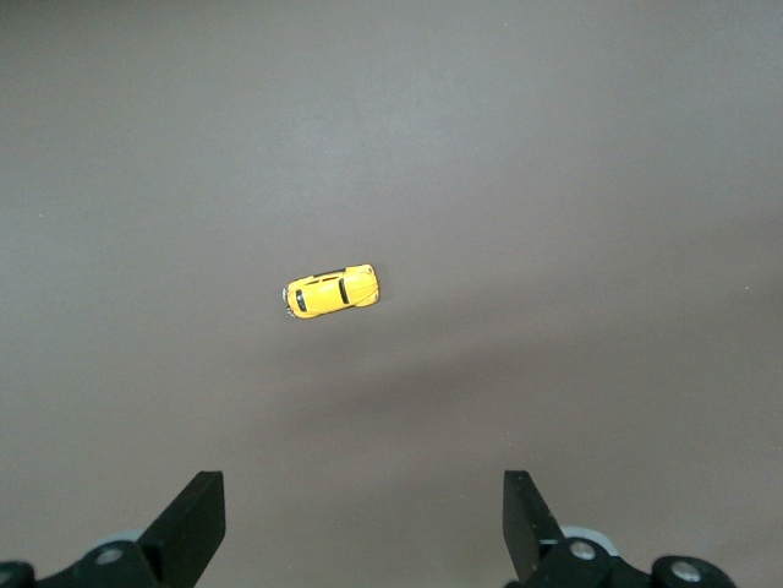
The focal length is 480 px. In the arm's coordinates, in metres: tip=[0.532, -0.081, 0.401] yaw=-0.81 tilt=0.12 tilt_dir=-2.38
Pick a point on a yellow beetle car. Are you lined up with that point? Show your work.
Yellow beetle car: at (311, 297)
Spot straight below the gripper: (386, 281)
Error right in the picture ~ -0.085 m
Error up in the picture ~ -0.011 m
Picture right, in the arm's axes = (cos(yaw), sin(yaw)) = (cos(-0.81), sin(-0.81)) = (0.689, -0.724)
Picture up, in the arm's axes = (-sin(yaw), cos(yaw)) = (0.724, 0.689)
Move = error right * picture right + error up * picture up = -0.085 * (0.689, -0.724) + (-0.011) * (0.724, 0.689) = (-0.067, 0.054) m
New position = tip + move = (0.532, -0.081) + (-0.067, 0.054) = (0.465, -0.027) m
Length of the move = sqrt((-0.067)**2 + 0.054**2) = 0.086 m
Lined up (within 0.02 m)? 0.086 >= 0.02, so no
